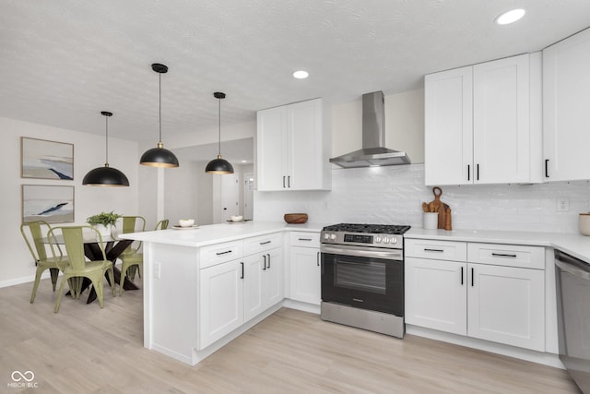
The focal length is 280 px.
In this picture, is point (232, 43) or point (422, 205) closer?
point (232, 43)

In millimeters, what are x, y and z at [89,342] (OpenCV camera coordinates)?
(-1804, 1281, 2504)

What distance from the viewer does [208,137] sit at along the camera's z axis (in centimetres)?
490

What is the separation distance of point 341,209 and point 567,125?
2.20m

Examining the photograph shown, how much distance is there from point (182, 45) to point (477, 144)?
267 cm

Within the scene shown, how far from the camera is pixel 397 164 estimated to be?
3264 mm

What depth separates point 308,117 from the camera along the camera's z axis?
11.4 ft

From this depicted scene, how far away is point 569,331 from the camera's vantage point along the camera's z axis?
73.3 inches

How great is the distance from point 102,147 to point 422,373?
236 inches

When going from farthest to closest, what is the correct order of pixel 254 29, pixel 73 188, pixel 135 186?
pixel 135 186 > pixel 73 188 > pixel 254 29

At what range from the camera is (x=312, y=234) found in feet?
10.3

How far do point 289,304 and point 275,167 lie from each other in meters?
1.70

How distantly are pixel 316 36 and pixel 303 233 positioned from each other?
193cm

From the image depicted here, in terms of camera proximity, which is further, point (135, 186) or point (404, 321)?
point (135, 186)

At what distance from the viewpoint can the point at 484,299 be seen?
2.31m

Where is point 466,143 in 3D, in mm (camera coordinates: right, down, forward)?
(1588, -496, 2643)

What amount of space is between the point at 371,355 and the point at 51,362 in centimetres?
251

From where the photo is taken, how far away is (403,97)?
10.7ft

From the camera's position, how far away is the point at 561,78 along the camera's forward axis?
2.23 metres

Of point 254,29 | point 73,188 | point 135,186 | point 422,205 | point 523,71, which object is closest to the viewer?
point 254,29

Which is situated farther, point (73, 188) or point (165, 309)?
point (73, 188)

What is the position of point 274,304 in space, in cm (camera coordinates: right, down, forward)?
(-22, 116, 308)

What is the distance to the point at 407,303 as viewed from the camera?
8.59ft
